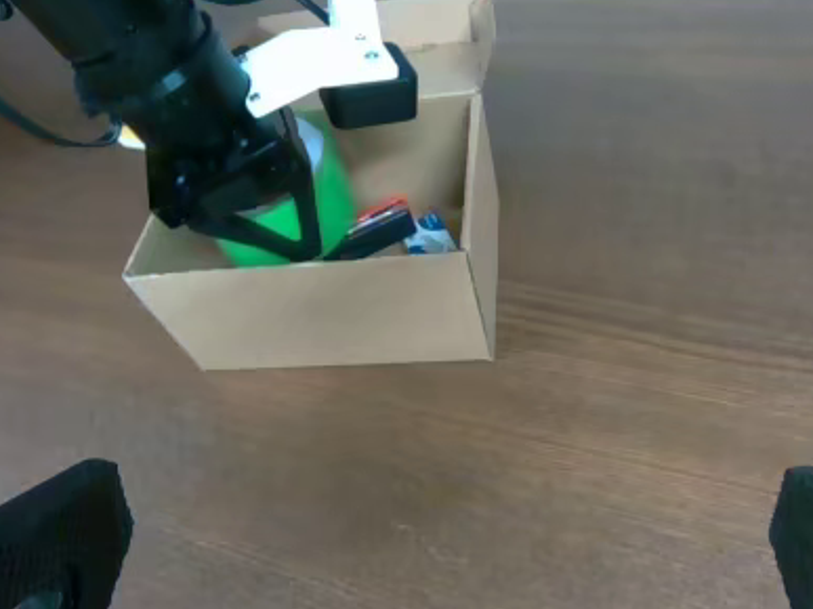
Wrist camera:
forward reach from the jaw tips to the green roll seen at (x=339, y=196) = 317 millimeters
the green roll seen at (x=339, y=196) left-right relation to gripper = left
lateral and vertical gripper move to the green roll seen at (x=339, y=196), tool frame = 71 millimeters to the left, then 74 millimeters down
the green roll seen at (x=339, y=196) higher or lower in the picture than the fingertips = higher
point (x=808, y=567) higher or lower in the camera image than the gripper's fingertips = lower
